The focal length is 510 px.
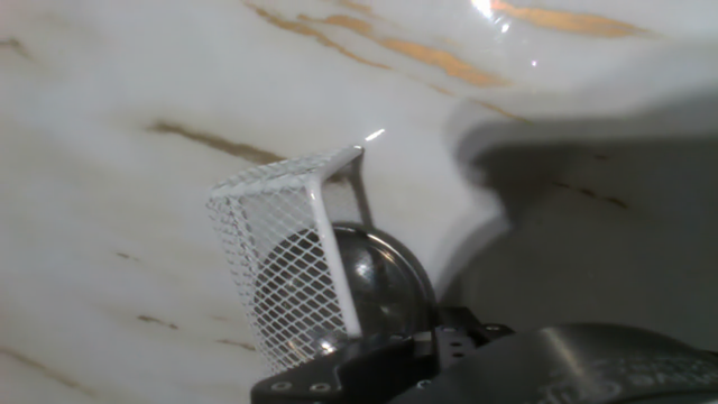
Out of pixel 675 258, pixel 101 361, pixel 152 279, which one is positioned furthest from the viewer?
pixel 101 361

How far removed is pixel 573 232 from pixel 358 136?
9.3 cm

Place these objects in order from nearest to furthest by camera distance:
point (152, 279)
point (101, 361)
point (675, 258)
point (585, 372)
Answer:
1. point (585, 372)
2. point (675, 258)
3. point (152, 279)
4. point (101, 361)

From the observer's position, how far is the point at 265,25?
0.204 meters

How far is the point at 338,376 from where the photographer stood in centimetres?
11.1

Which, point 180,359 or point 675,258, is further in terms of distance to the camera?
point 180,359

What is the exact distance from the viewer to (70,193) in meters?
0.245

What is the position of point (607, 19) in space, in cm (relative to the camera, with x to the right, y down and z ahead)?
(8.4, -6.4, 17.7)

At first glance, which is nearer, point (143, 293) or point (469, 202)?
point (469, 202)

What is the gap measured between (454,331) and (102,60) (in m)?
0.190

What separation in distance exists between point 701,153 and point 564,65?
0.058 metres

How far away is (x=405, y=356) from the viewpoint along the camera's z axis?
0.433 ft

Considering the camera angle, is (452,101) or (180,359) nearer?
(452,101)

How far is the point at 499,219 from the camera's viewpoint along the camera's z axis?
0.204 metres

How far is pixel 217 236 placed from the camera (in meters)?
0.234

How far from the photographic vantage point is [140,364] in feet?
0.866

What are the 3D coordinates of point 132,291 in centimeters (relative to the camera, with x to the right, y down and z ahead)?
(-11.6, 4.3, 25.3)

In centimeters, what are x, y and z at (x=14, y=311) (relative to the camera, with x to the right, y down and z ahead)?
(-18.9, 5.8, 27.3)

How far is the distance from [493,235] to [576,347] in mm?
119

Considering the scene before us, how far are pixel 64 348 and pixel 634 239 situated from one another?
28.2 centimetres

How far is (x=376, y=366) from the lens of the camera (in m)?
0.123

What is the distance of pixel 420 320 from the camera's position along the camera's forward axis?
0.724 feet

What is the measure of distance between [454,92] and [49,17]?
0.589ft
